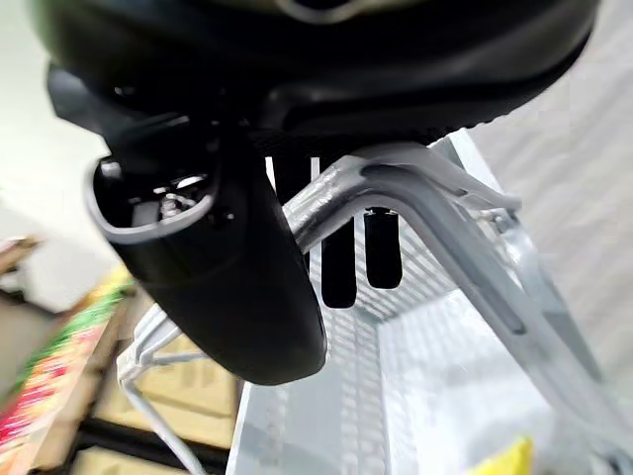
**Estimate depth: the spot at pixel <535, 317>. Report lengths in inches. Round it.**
It's about 4 inches away.

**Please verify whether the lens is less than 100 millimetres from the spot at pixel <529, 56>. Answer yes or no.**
Yes.

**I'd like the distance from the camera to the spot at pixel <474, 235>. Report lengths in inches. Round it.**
3 inches, roughly.

